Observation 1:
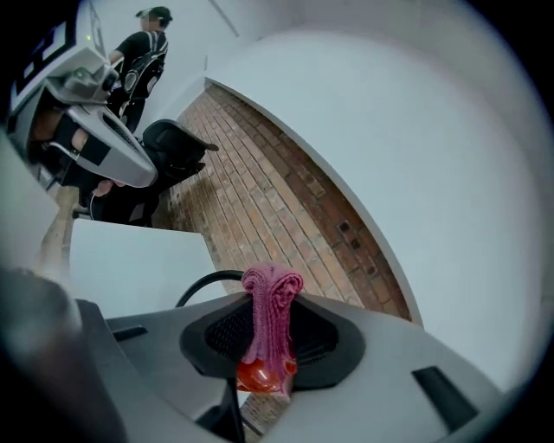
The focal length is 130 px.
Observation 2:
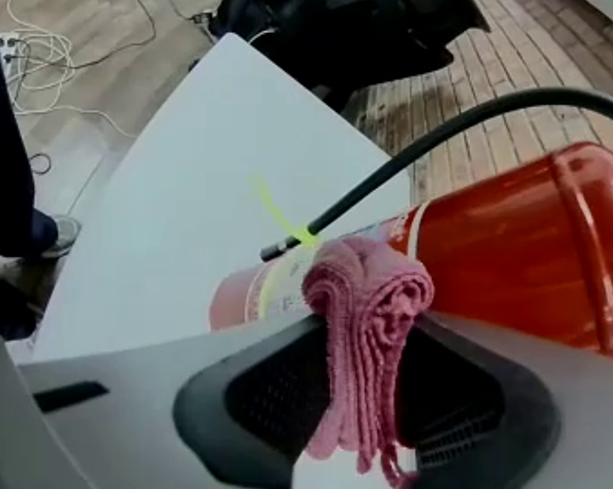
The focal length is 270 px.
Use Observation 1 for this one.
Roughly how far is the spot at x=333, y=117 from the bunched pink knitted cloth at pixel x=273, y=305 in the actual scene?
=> Around 58.6 cm.
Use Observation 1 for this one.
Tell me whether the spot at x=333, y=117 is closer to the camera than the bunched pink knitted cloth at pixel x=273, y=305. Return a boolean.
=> False
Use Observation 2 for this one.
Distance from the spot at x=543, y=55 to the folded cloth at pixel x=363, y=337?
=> They're about 88.5 cm apart.
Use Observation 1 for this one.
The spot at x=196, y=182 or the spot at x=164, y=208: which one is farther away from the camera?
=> The spot at x=164, y=208 is the farther one.
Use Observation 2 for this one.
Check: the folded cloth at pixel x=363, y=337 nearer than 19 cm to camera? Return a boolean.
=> True
